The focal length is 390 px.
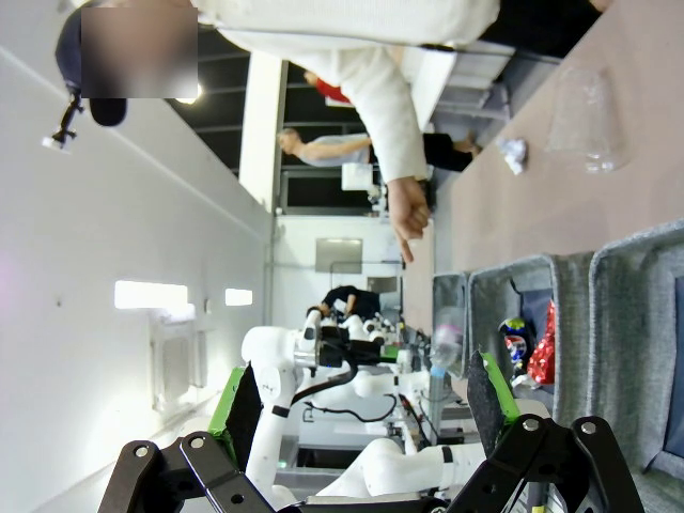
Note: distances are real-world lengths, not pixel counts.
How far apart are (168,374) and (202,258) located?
1.192 m

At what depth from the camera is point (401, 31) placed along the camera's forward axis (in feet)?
1.934

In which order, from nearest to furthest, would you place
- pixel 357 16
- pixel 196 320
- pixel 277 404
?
pixel 357 16 → pixel 277 404 → pixel 196 320

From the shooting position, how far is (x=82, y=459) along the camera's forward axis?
1.638 meters

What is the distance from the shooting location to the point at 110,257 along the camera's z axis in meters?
2.131

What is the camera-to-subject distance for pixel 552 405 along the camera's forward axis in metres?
0.484

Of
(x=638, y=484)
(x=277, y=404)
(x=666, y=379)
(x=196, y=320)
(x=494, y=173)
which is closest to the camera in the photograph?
(x=638, y=484)

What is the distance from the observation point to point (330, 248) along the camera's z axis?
5.735 m

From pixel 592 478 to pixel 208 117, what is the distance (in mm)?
7027

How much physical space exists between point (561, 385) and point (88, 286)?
2.262m

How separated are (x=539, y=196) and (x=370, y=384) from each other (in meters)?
1.648

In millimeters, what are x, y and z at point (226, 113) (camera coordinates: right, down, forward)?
(-1956, -2604, 6188)

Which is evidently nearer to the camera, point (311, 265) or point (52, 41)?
point (52, 41)

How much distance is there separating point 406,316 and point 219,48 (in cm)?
603.7

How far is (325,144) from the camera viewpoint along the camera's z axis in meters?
3.050

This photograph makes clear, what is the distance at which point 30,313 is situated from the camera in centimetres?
142.5

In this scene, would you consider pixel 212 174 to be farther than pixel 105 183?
Yes

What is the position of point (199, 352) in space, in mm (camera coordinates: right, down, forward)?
(-1300, 798, 3404)

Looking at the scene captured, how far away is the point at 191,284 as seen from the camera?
10.859 feet

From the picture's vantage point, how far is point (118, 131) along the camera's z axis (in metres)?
2.103

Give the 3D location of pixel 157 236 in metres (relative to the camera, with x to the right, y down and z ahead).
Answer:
(-1.363, -0.217, 2.709)

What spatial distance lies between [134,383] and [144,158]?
155.6cm

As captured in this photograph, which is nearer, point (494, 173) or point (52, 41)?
point (494, 173)
